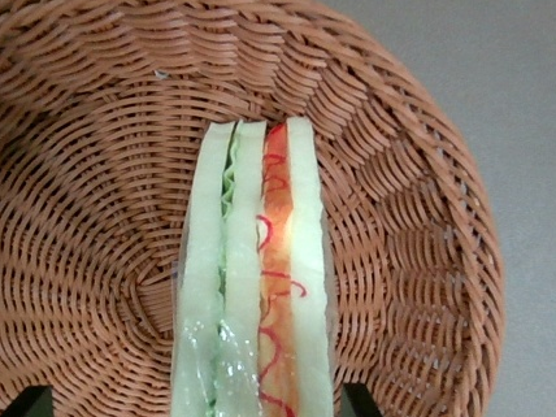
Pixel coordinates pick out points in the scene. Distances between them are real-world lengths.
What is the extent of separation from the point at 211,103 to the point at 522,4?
159 millimetres

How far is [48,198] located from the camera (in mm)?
240

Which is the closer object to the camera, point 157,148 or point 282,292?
point 282,292

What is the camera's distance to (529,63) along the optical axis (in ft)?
0.839

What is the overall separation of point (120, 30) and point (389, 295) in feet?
0.573

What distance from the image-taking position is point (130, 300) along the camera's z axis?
0.249m

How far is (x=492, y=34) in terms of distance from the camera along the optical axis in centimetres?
25.3

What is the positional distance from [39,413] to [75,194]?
12.8 centimetres

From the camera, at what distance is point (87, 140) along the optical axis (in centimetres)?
23.6

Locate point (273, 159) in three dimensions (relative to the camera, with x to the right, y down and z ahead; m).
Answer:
(-0.002, -0.020, 0.209)

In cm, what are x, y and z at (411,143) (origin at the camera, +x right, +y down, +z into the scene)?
(5.4, -2.6, 20.6)

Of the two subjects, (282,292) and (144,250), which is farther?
(144,250)

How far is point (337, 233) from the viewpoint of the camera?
245 millimetres

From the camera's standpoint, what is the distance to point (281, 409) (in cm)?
14.4

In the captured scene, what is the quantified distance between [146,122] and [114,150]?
0.78 inches

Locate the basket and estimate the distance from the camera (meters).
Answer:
(0,176), 0.238 meters

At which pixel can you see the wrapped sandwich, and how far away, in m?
(255, 320), 0.163 m

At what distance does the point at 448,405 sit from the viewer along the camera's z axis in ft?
0.727

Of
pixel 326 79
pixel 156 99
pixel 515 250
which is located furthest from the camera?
pixel 515 250
